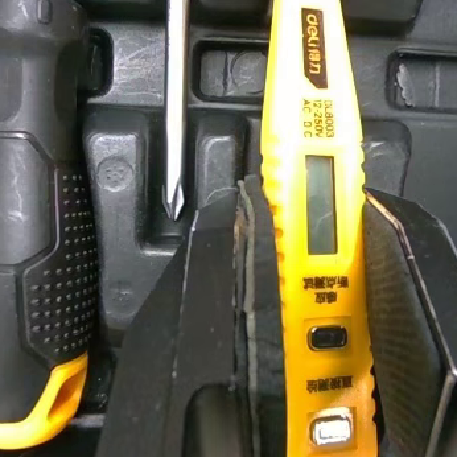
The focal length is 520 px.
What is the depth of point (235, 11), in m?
0.111
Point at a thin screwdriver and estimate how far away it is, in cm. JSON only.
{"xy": [176, 40], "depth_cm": 10.7}
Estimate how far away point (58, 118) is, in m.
0.101
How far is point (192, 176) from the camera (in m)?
0.107
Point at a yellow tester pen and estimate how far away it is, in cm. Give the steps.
Position in the image: (311, 93)
Edges: (262, 178), (363, 174)
Apparent size = √((363 − 262)² + (178 − 174)²) = 101 px
Actual size ≈ 1.8 cm
Distance from the camera = focal length × actual size / apparent size = 520 × 1.8 / 101 = 9.3 cm
